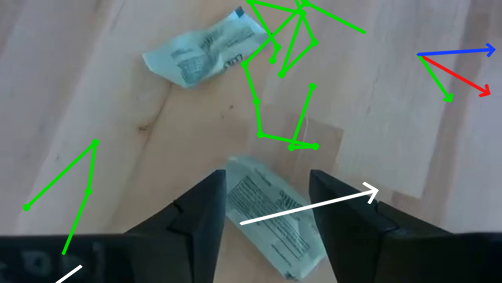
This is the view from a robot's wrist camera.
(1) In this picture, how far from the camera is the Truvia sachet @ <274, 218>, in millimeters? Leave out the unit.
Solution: 114
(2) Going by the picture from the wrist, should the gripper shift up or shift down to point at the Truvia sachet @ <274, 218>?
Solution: down
